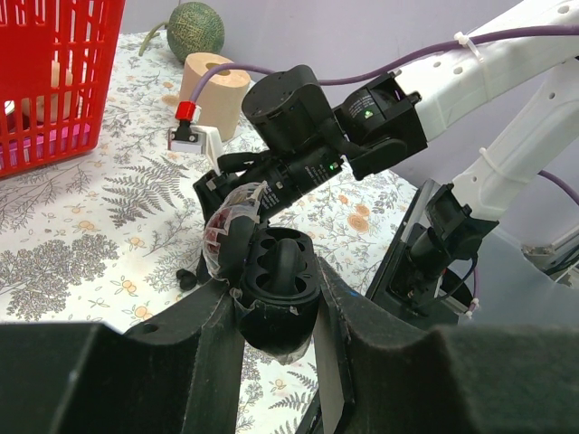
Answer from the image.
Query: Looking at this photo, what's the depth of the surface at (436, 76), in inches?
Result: I'd say 12.3 inches.
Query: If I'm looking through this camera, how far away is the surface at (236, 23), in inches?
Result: The depth is 32.6 inches.
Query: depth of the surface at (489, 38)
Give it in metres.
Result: 0.298 metres from the camera.
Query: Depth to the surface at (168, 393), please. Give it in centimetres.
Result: Looks like 3.5 centimetres.
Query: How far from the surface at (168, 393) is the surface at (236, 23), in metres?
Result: Roughly 0.932 metres.
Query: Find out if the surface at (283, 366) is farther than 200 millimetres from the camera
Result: yes
